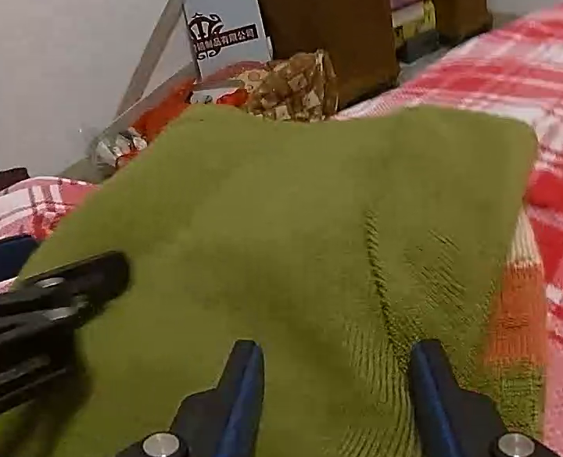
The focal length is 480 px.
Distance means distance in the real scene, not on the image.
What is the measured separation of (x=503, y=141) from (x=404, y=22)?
5.743 feet

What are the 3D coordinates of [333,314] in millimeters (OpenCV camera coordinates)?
(13, 22, 123)

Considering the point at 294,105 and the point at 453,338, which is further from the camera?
the point at 294,105

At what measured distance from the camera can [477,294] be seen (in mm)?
117

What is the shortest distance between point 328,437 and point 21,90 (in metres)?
1.56

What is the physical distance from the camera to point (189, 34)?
164.2 centimetres

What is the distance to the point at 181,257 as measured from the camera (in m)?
0.17

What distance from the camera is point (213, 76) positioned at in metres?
1.60

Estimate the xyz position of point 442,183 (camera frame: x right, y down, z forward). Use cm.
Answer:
(5.3, -1.5, 15.2)

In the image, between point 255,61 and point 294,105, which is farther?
point 255,61

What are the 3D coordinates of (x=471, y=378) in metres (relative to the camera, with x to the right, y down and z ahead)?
(0.044, 0.036, 0.103)

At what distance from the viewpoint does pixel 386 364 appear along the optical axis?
108 mm

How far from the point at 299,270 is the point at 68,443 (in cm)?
8.7

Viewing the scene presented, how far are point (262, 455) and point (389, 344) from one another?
0.04 meters

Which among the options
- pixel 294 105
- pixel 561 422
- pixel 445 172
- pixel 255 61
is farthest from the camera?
pixel 255 61

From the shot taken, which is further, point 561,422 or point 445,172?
point 445,172

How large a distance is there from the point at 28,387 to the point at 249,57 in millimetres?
1641

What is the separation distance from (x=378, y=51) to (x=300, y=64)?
33.9 centimetres

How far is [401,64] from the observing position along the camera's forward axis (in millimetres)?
1782

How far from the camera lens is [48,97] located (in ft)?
4.57

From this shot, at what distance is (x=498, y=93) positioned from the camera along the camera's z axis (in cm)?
29.8

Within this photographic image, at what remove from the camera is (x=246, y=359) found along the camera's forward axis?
0.10 meters

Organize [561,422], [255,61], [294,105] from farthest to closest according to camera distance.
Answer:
1. [255,61]
2. [294,105]
3. [561,422]
